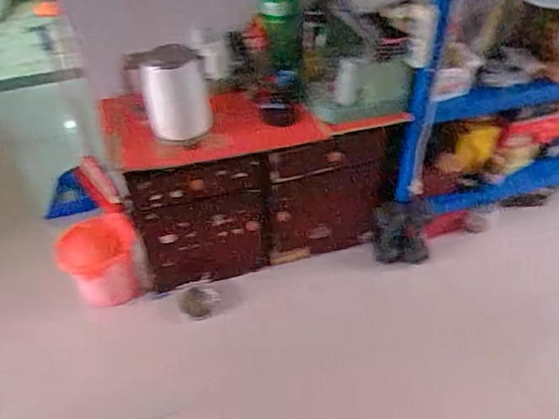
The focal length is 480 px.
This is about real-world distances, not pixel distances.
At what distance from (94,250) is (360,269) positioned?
910 mm

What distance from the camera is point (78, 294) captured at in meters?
1.516

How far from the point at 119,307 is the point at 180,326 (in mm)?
205

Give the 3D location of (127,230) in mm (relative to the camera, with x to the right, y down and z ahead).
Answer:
(-488, 69, 1543)

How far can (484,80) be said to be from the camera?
145.8 cm

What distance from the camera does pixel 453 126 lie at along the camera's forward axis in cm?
156.7

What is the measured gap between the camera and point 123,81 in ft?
4.072

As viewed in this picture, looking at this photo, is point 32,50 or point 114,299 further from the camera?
point 32,50

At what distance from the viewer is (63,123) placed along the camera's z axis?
189.1 centimetres

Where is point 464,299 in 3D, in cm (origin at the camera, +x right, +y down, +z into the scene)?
(68.7, 33.7, 178.7)

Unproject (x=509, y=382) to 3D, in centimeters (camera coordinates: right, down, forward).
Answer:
(88.2, 66.3, 184.1)

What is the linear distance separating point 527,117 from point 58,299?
5.389 ft

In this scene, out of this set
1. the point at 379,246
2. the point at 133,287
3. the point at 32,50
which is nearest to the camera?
the point at 133,287

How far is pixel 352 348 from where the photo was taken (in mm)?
1772

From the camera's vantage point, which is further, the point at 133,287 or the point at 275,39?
the point at 133,287

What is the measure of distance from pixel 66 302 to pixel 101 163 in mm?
507

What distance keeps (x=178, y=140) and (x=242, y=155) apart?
0.177 meters

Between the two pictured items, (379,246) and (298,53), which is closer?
(298,53)

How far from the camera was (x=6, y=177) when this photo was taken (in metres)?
1.937

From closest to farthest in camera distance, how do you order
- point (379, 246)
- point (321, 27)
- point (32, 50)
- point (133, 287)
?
point (321, 27) → point (133, 287) → point (379, 246) → point (32, 50)

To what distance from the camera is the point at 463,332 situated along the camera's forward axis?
70.99 inches

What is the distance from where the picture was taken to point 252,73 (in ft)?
4.689

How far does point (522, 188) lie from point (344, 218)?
713 millimetres
